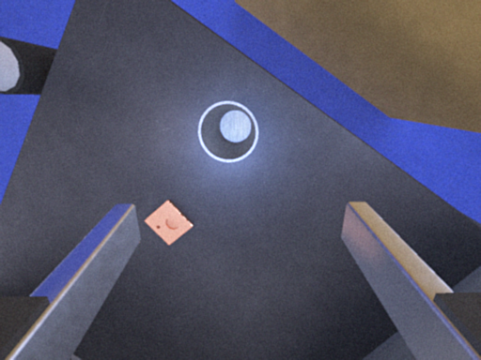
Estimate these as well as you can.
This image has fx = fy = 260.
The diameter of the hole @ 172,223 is 3 centimetres.
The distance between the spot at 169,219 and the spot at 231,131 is 20 centimetres.
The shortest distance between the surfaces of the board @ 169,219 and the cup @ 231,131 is 15 centimetres.
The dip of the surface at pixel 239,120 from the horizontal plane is 0 degrees.
